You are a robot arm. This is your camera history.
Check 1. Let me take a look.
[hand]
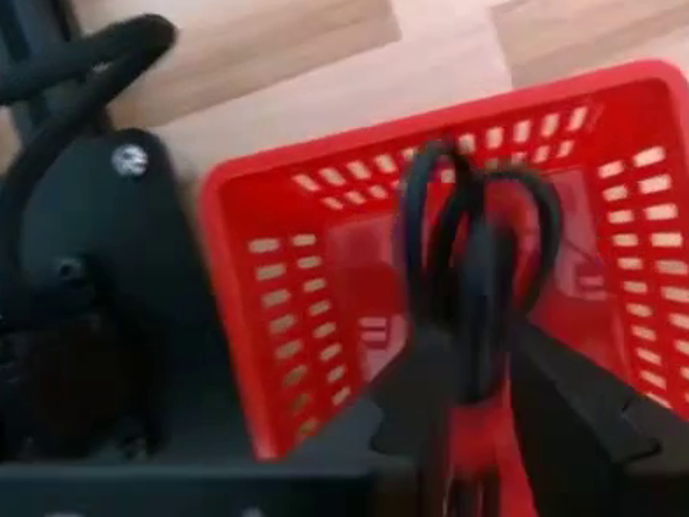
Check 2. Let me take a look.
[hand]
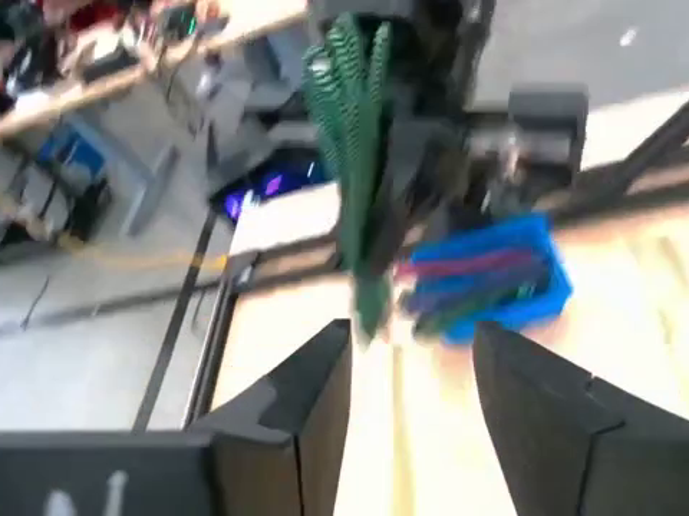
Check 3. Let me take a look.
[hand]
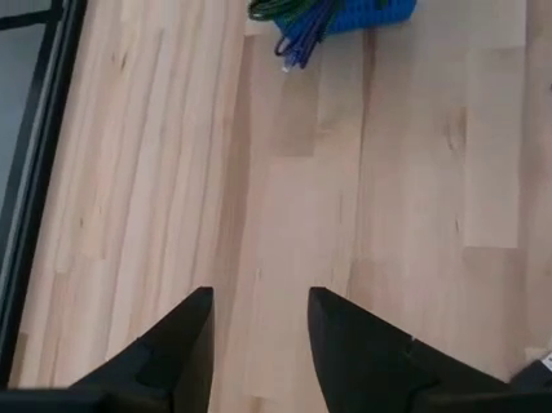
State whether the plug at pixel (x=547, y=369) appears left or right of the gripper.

I'm going with right.

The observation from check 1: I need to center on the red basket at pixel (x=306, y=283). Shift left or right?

Looks like left.

